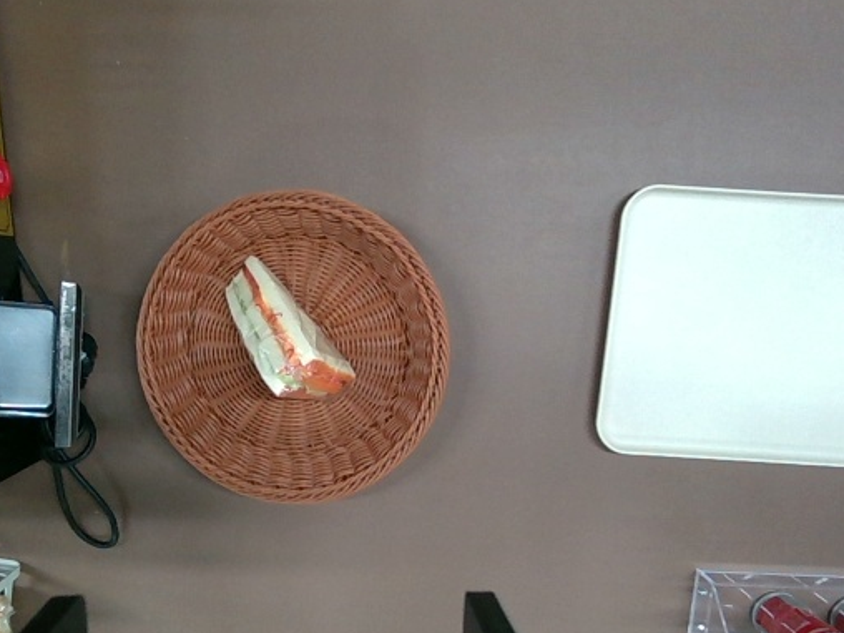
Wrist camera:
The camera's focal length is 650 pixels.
Q: Taking depth into account, what's the distance between the round reddish-brown wicker basket located at x=389, y=431 and the sandwich located at x=286, y=329?
A: Approx. 15.8 cm.
Q: need width of the round reddish-brown wicker basket located at x=389, y=431
A: Approx. 29.4 cm.
Q: which one is more distant the cream rectangular tray located at x=746, y=329 or the sandwich located at x=286, y=329
A: The cream rectangular tray.
